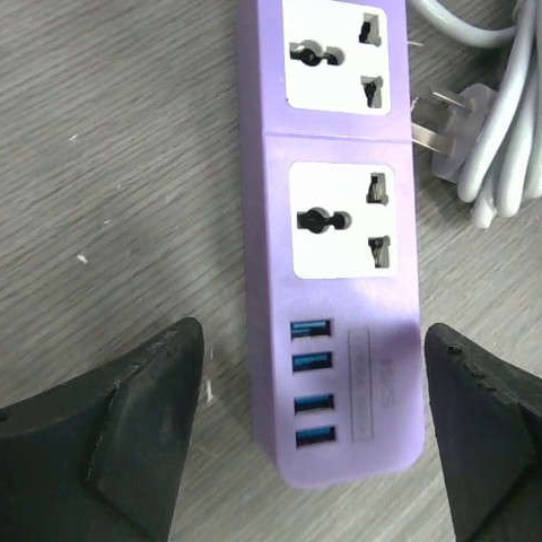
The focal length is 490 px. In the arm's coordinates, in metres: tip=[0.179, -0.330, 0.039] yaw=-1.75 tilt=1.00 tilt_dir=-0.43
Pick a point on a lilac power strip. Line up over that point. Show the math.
Lilac power strip: pixel (335, 355)
Spot straight below the gripper: (312, 332)
Gap right in the picture ≈ 0.004 m
Gap up in the picture ≈ -0.006 m
Picture right, in the arm's axes = (cos(yaw), sin(yaw)) = (cos(-1.75), sin(-1.75)) = (-0.178, -0.984)
Picture up, in the arm's axes = (-sin(yaw), cos(yaw)) = (0.984, -0.178)
Move = gap right × picture right + gap up × picture up = 0.004 × (-0.178, -0.984) + (-0.006) × (0.984, -0.178) = (-0.007, -0.003) m
Target = tip + move = (0.179, -0.330) + (-0.007, -0.003) = (0.172, -0.333) m
Distance to move = √((-0.007)² + (-0.003)²) = 0.008 m
Lined up to begin with (within 0.02 m)? 0.008 < 0.02, so yes
